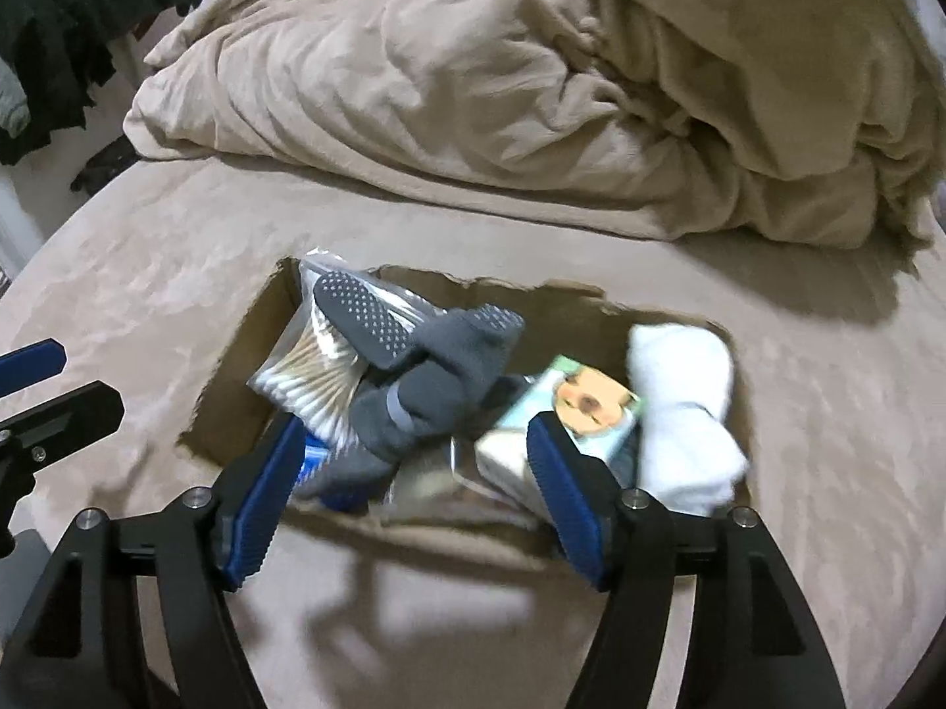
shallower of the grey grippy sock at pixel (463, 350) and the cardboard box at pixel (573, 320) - The grey grippy sock.
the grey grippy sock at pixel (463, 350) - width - 1.4 in.
